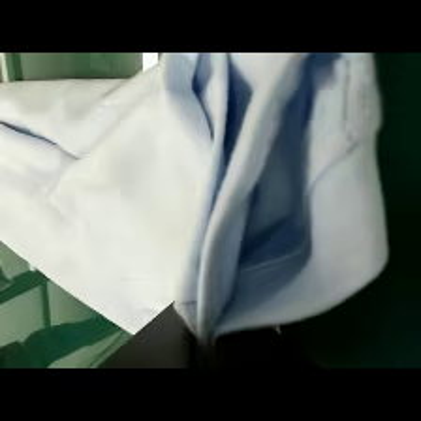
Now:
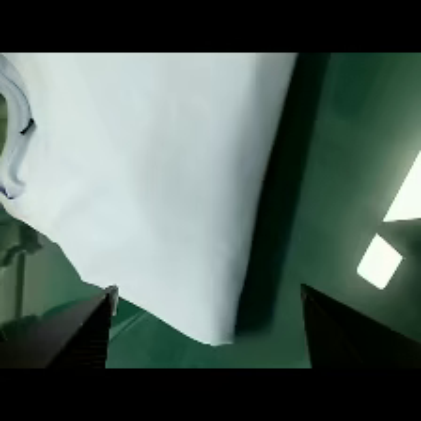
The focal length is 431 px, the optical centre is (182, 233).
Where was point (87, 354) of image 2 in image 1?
on the gripper
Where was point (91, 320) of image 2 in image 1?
on the gripper
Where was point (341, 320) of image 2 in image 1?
on the gripper
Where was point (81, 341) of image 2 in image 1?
on the gripper
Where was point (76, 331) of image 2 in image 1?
on the gripper
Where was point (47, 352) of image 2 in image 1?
on the gripper
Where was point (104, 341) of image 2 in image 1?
on the gripper
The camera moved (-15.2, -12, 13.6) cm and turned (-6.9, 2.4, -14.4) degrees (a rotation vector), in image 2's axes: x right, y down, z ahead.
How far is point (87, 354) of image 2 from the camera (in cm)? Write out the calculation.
In image 1: it moves with the camera, so can't triangulate
Estimated depth ≈ 14.0 cm
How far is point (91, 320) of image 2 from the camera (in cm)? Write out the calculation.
In image 1: it moves with the camera, so can't triangulate
Estimated depth ≈ 14.0 cm
